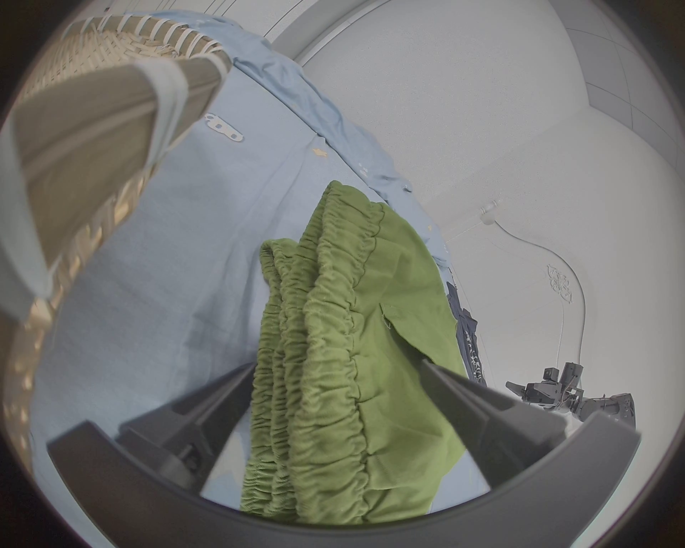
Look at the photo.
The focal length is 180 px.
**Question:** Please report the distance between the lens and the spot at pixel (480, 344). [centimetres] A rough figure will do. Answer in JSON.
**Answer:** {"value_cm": 79}

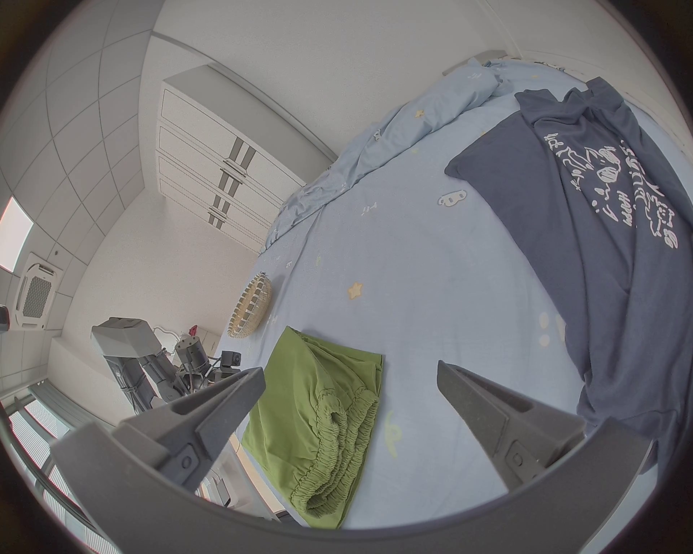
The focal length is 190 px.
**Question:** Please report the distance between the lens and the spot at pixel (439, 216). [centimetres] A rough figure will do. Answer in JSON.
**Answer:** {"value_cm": 28}

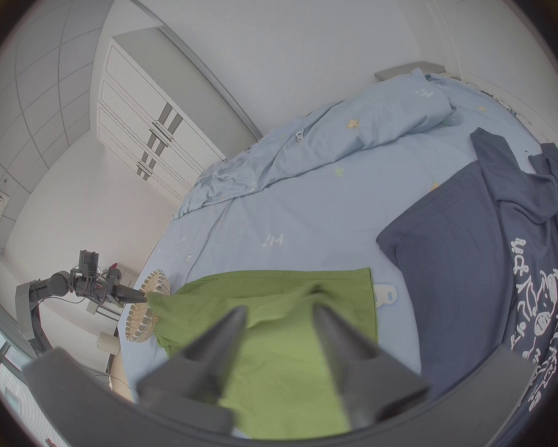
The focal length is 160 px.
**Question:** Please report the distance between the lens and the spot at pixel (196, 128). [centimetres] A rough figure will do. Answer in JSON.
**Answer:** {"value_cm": 102}

